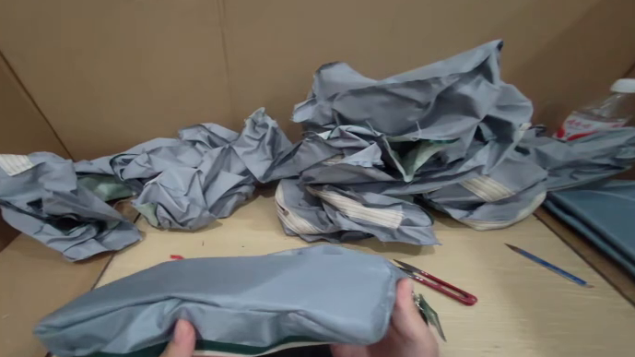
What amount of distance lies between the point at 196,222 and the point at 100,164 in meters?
0.215

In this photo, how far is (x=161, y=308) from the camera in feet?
0.499

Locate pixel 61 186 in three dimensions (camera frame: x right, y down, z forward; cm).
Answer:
(-32.5, 1.1, 32.0)

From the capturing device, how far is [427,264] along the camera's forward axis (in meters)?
0.433

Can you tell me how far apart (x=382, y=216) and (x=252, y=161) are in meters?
0.234

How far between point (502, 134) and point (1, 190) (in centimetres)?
63.5

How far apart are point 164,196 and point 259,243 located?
171mm

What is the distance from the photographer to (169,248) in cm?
39.8

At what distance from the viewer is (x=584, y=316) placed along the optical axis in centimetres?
39.1

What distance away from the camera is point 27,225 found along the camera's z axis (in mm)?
321

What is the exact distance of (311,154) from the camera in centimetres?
40.1

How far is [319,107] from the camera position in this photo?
0.468 metres

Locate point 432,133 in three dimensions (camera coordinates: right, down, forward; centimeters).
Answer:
(12.0, -6.2, 35.7)

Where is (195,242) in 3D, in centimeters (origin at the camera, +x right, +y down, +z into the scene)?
(-18.8, 13.1, 41.5)

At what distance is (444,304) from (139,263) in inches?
15.90

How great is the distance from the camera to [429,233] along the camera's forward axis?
42.6 centimetres

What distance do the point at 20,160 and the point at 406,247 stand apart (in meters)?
0.549

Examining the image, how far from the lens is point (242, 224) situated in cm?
46.7
